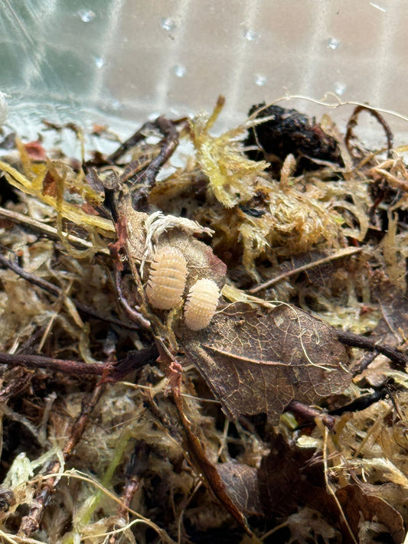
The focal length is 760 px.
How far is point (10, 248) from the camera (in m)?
0.13
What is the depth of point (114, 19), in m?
0.16
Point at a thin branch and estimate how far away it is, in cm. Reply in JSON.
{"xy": [306, 267], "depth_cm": 12.1}
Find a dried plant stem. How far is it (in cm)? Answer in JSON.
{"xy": [56, 467], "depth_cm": 10.7}
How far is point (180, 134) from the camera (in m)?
0.13
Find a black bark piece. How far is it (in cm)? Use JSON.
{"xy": [290, 139], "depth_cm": 13.8}
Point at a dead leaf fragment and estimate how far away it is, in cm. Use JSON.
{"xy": [266, 358], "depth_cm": 10.8}
